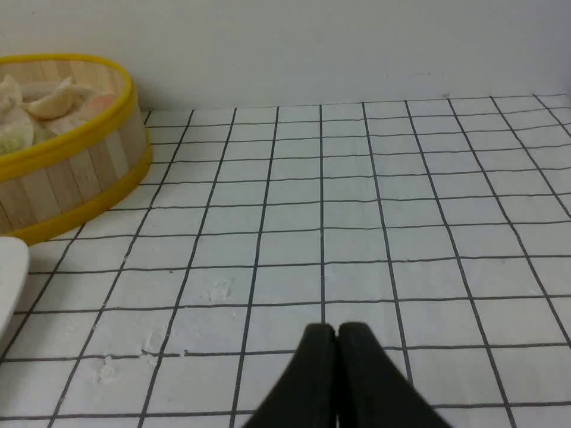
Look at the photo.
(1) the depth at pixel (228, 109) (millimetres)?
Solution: approximately 601 millimetres
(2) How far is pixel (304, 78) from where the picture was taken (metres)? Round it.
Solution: approximately 0.58 metres
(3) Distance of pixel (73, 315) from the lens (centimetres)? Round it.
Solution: approximately 36 centimetres
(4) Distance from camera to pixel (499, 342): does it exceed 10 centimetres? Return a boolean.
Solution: true
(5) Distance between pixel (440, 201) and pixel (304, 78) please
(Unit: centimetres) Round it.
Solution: approximately 23 centimetres
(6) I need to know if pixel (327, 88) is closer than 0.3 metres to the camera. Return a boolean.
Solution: false
